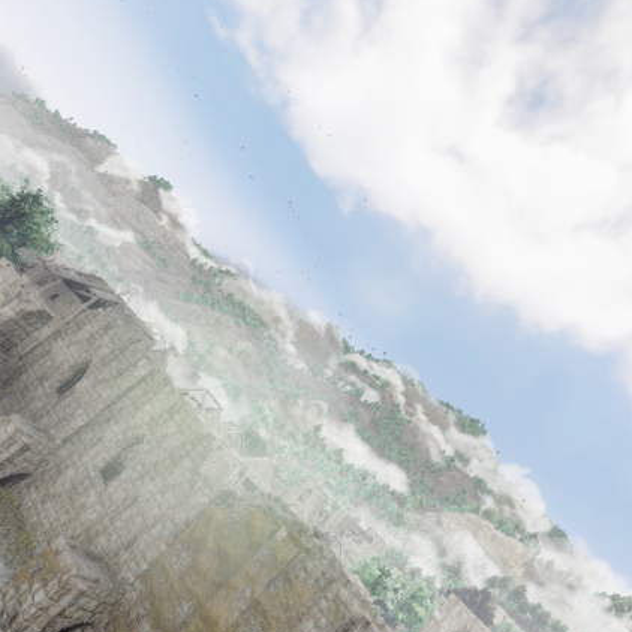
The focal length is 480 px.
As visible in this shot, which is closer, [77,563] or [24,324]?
[77,563]

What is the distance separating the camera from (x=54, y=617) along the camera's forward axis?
18879mm

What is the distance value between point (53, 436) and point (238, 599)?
15.5m

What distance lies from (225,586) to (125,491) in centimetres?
802

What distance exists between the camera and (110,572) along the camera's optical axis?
21.7 m

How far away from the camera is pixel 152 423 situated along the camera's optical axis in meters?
27.1

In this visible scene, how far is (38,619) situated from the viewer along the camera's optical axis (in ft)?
61.2

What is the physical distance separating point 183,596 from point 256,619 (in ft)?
11.4

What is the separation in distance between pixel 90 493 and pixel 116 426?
384 cm

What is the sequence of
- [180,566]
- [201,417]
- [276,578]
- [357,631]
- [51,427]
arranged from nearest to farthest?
[357,631]
[276,578]
[180,566]
[51,427]
[201,417]

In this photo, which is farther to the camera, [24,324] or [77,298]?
[77,298]

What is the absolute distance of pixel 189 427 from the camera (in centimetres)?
2605

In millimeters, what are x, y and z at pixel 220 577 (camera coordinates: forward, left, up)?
(20158, 3940, -11040)

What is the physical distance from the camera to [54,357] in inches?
1316

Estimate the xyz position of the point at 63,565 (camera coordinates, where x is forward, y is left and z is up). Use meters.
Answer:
(19.25, 9.83, -9.84)

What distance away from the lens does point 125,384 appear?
29265 mm

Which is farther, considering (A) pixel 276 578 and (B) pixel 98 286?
(B) pixel 98 286

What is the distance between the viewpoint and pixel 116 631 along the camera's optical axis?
2013cm

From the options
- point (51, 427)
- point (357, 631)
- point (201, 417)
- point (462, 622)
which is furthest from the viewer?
point (201, 417)

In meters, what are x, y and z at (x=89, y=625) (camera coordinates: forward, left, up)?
(20.73, 9.58, -13.22)

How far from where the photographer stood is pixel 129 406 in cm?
2841

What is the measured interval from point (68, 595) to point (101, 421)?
10814 millimetres

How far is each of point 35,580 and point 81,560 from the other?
170cm
